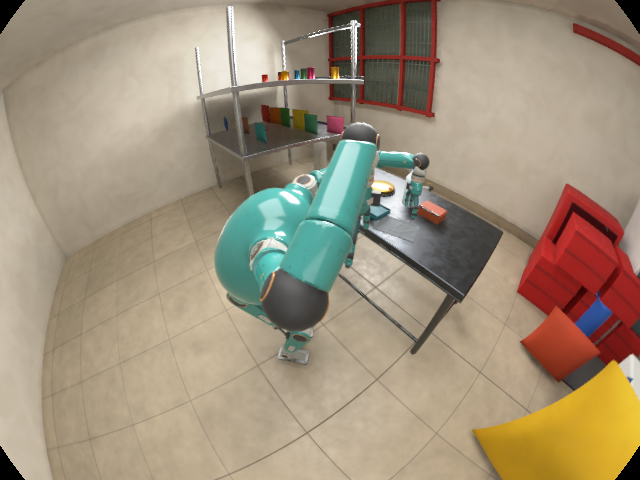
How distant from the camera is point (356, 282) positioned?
6.181 ft

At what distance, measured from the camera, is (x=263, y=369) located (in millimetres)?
1305

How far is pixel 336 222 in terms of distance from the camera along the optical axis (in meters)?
0.288

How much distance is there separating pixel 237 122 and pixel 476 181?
9.793ft

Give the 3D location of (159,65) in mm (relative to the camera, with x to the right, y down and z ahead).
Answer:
(-2196, -2387, 1929)

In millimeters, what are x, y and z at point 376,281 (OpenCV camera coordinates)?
(479, 352, 1884)

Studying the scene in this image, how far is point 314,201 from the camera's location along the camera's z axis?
0.317 meters

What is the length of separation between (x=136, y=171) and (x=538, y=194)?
17.874 ft

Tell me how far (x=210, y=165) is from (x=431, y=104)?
3453mm

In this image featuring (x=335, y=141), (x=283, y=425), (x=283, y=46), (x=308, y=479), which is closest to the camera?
(x=308, y=479)

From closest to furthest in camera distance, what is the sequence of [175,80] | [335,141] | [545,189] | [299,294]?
1. [299,294]
2. [545,189]
3. [175,80]
4. [335,141]

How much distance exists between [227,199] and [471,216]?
9.766ft

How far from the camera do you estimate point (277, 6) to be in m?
2.289

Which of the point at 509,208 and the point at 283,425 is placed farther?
the point at 509,208

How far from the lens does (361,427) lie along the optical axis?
0.999m

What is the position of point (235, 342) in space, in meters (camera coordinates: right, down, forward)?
(-0.605, 0.733, 1.452)

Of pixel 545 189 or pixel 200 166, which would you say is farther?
pixel 200 166

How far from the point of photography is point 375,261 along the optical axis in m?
2.070

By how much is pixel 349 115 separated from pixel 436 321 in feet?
13.205

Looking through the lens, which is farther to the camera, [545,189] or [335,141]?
[335,141]

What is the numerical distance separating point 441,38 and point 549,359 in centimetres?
368.4

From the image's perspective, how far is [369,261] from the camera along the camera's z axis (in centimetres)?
207.3

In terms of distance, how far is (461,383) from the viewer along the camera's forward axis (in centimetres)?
112.2
